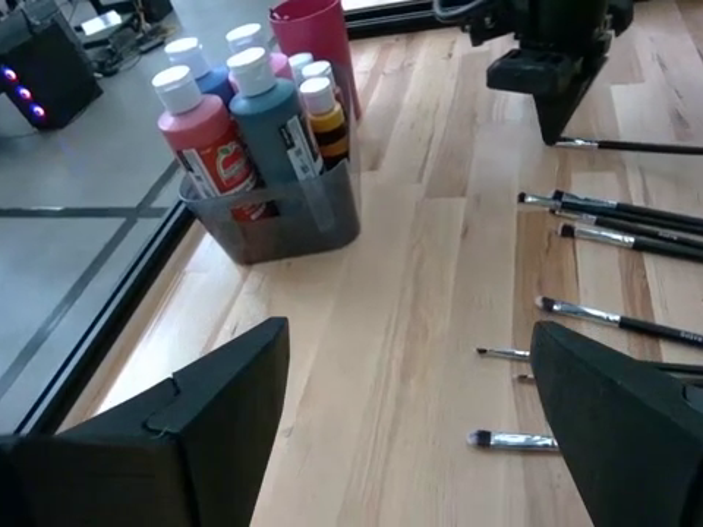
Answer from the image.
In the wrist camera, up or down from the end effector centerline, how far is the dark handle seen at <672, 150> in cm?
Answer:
Up 1.3 cm
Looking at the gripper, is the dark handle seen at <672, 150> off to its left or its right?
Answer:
Right
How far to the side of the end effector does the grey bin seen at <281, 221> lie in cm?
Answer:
Left 8.2 cm
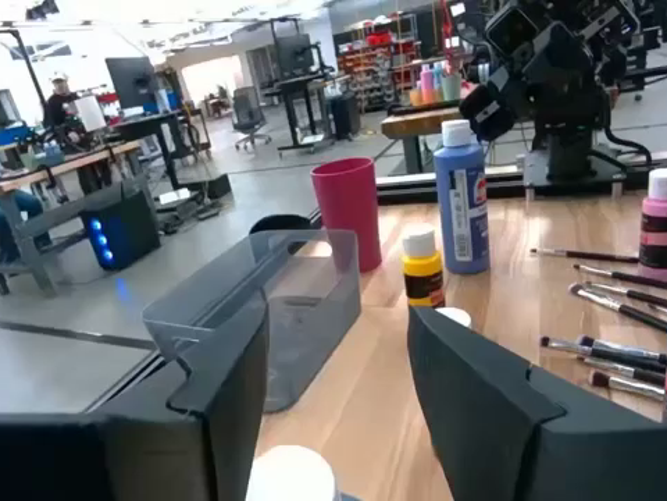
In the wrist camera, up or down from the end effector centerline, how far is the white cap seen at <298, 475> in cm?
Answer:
Down 6.3 cm
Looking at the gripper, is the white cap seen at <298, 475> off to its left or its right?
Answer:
Left
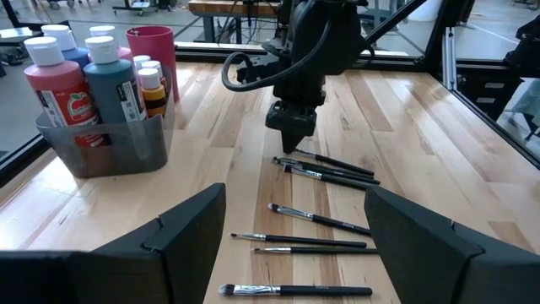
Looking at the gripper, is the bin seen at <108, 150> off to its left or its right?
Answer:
Left
